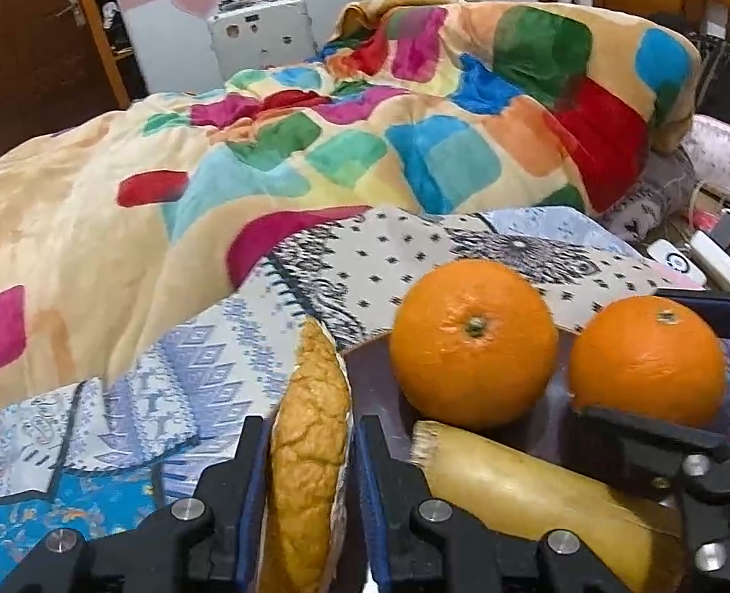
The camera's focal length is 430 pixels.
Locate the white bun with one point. white bun not visible
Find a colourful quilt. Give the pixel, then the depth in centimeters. column 314, row 151, 45.1 centimeters
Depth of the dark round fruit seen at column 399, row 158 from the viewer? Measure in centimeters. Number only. not in frame
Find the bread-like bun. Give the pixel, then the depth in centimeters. column 306, row 498, 9.5 centimeters
